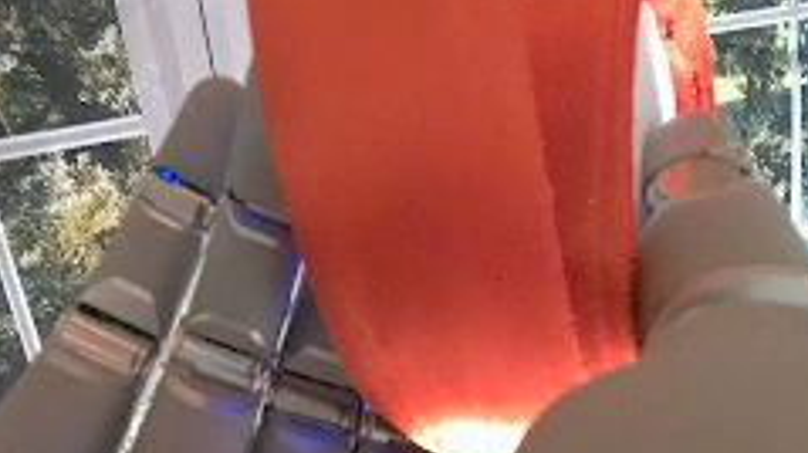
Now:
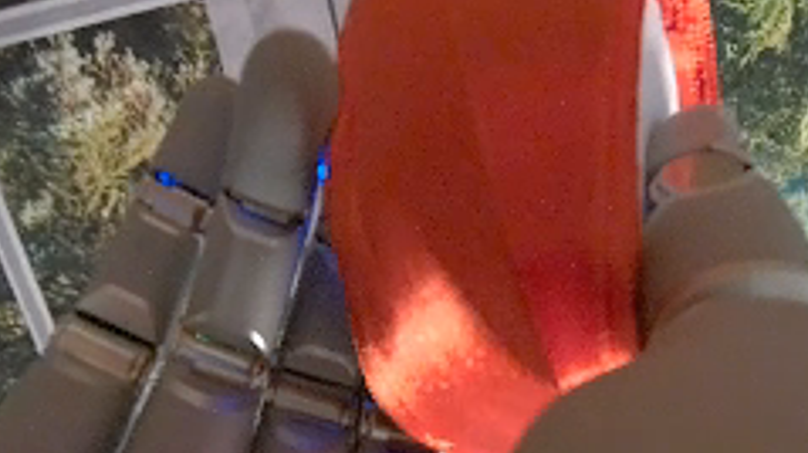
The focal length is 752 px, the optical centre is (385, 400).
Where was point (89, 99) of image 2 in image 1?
[70, 191]
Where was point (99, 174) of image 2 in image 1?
[74, 236]
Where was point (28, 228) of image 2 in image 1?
[24, 268]
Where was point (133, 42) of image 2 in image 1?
[101, 159]
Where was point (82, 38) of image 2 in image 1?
[69, 155]
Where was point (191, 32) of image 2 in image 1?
[138, 154]
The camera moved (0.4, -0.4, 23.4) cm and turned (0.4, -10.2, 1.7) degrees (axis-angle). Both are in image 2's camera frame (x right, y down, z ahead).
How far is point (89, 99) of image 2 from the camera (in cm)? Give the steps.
In image 1: (70, 191)
Lens distortion: small, but non-square pixels can throw off triangulation
Estimated depth: about 34.0 cm
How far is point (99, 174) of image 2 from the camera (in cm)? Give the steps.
In image 1: (74, 236)
Lens distortion: small, but non-square pixels can throw off triangulation
Estimated depth: about 35.1 cm
